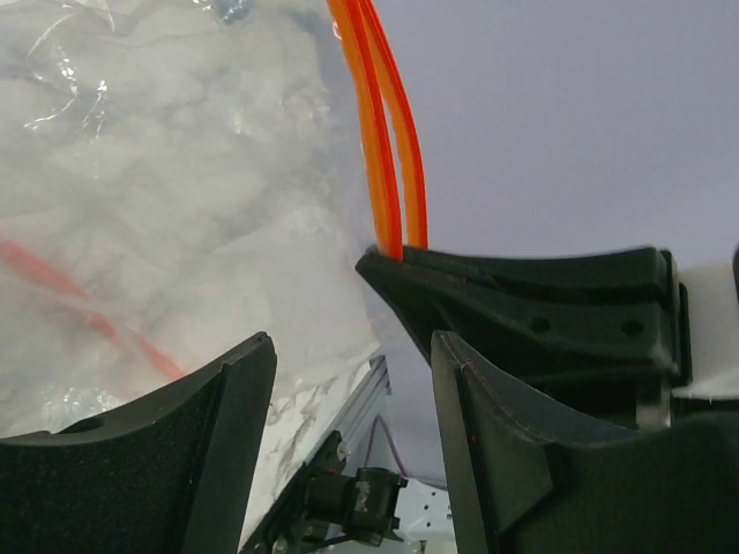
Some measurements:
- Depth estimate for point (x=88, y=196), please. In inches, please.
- 13.6 in
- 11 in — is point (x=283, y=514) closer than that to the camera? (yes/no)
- no
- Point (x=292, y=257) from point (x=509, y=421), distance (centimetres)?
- 54.8 cm
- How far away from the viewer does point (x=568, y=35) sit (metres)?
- 0.578 m
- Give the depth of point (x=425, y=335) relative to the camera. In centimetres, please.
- 21.9 cm
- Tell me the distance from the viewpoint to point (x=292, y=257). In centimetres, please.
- 60.3 cm
